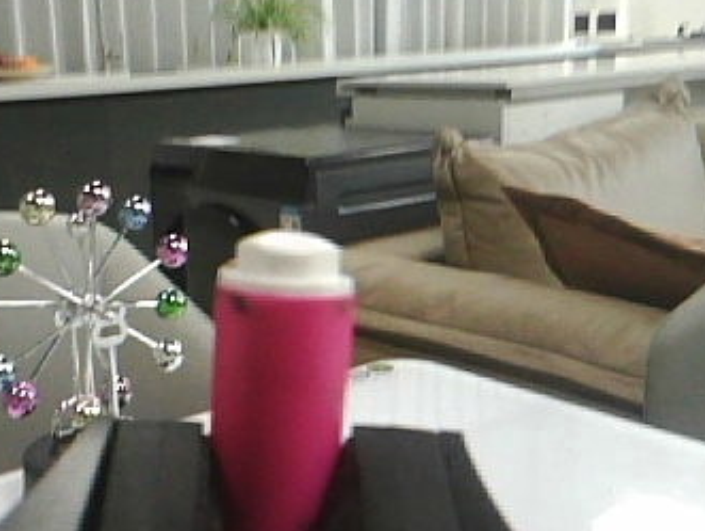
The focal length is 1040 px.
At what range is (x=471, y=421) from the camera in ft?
2.79

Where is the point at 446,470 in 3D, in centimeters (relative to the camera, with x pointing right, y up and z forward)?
(0.9, -2.0, 10.3)

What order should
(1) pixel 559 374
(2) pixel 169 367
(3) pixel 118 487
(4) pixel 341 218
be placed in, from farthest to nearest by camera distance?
(4) pixel 341 218 > (1) pixel 559 374 > (2) pixel 169 367 > (3) pixel 118 487

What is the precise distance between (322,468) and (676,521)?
0.62 metres

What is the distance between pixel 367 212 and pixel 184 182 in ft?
1.47

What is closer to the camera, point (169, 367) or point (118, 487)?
point (118, 487)

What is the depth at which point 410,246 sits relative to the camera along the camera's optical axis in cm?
200.1

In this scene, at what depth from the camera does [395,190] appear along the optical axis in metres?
2.08

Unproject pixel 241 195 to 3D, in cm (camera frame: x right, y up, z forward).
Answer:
(-22.2, 14.1, 207.9)

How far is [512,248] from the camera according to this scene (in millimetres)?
1767

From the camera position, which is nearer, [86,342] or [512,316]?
[86,342]

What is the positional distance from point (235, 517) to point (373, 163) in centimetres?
194.3

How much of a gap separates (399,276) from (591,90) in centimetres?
97.1

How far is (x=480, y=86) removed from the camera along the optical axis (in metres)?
2.27

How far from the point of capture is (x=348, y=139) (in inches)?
88.05

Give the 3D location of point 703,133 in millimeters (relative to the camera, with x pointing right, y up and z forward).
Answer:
(774, 292, 2386)

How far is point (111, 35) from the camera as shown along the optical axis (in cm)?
395.2

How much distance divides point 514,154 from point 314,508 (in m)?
1.80

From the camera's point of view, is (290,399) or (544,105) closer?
(290,399)

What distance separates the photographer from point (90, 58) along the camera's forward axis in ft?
12.86

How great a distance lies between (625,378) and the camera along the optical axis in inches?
51.43

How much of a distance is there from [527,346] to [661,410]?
0.39 m

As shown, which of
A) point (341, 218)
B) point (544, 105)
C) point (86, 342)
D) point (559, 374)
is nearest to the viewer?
point (86, 342)
